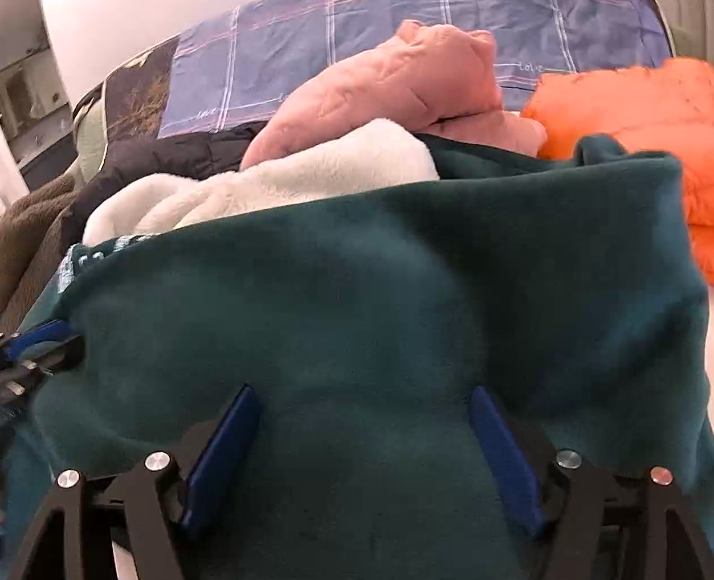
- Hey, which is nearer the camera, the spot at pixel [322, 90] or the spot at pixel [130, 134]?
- the spot at pixel [322, 90]
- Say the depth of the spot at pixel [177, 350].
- approximately 11.6 cm
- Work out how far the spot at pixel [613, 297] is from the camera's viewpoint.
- approximately 8.8 cm
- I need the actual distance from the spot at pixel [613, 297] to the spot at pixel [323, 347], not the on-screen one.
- approximately 9.3 cm
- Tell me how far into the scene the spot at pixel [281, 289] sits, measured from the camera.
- approximately 11.6 cm
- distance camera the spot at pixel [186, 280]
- approximately 12.6 cm
